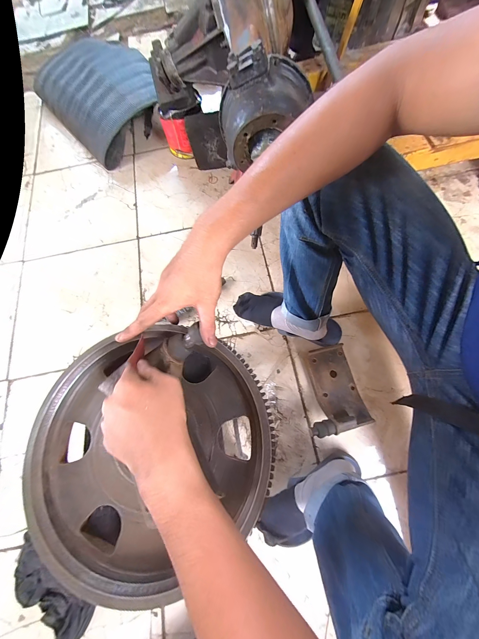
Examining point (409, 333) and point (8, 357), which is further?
point (8, 357)

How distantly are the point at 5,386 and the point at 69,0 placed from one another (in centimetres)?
188.3

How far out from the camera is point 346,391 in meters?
0.612

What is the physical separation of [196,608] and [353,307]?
0.693m

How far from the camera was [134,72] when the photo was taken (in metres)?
0.855

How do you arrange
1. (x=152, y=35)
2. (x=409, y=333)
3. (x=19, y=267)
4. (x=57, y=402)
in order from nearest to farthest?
(x=57, y=402) < (x=409, y=333) < (x=19, y=267) < (x=152, y=35)

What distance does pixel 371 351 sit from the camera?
25.80 inches

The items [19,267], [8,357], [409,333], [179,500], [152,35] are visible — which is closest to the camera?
[179,500]

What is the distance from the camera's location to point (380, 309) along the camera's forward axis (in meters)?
0.388

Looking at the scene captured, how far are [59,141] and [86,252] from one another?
553mm

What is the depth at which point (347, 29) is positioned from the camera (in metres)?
0.657

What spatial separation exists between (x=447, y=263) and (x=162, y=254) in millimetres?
731

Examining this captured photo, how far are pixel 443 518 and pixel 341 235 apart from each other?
1.096 feet

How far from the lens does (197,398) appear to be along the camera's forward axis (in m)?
0.341

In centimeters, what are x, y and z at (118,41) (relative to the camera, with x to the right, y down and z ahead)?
(-56.8, -130.6, 112.8)

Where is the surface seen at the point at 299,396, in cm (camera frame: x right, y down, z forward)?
(15.9, 20.1, 63.2)

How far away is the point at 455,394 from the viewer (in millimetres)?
331

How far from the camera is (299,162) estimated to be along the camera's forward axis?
0.774ft

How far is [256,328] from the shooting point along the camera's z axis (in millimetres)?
697

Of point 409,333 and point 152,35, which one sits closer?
point 409,333

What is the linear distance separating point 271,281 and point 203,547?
2.169 feet

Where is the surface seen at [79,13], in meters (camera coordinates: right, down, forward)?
(-0.784, -1.498, 1.178)
